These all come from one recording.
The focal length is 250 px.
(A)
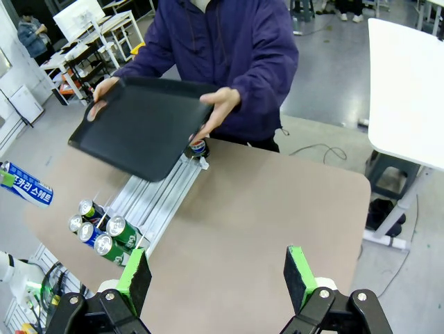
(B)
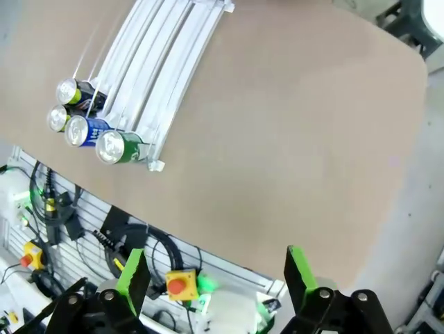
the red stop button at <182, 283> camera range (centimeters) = 57.8
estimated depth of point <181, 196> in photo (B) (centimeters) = 49.6
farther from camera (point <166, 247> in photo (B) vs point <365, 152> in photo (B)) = point <166, 247> in photo (B)
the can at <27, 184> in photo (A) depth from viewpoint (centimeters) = 39.7
